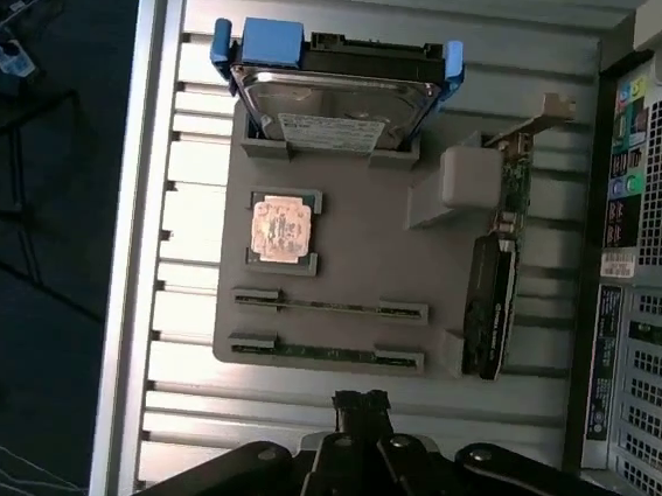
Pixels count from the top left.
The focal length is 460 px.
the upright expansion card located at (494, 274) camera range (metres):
0.288
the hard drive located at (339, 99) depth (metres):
0.234
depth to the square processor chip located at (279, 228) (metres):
0.344
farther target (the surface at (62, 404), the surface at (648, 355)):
surface at (62, 404)
